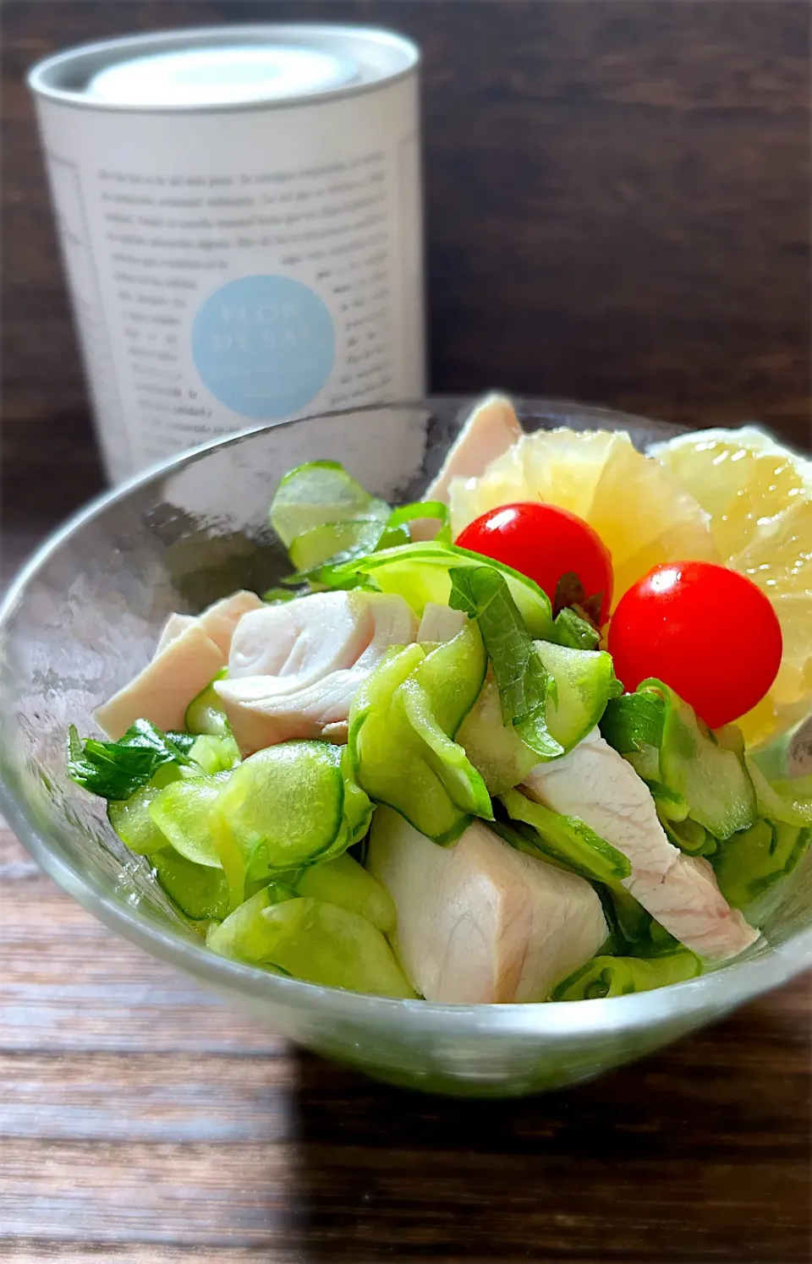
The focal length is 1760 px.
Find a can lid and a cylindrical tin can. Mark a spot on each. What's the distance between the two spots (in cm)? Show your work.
Can lid: pixel (222, 76), depth ≈ 33.7 cm
Cylindrical tin can: pixel (238, 225), depth ≈ 33.2 cm
Offset across the image ≈ 3.0 cm
Depth offset = 33.7 - 33.2 = 0.5 cm
Distance = sqrt(offset across the image^2 + depth offset^2) = sqrt(3.0^2 + 0.5^2) = 3.0 cm
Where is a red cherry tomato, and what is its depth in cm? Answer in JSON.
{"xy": [699, 637], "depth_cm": 25.4}
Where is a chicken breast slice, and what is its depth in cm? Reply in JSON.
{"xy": [480, 916], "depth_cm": 23.6}
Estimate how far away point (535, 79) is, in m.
0.40
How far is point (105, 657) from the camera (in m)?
0.30
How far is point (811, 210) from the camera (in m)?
0.42
